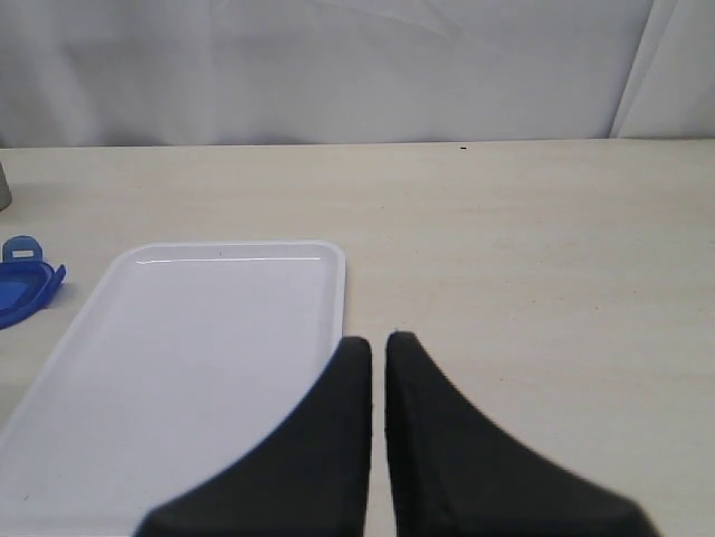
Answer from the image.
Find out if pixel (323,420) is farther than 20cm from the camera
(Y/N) N
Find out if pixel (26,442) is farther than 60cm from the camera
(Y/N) N
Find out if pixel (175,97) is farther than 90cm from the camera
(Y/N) N
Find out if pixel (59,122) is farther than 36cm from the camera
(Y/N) Y
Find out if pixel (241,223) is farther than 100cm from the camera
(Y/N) N
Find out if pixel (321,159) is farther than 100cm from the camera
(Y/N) N
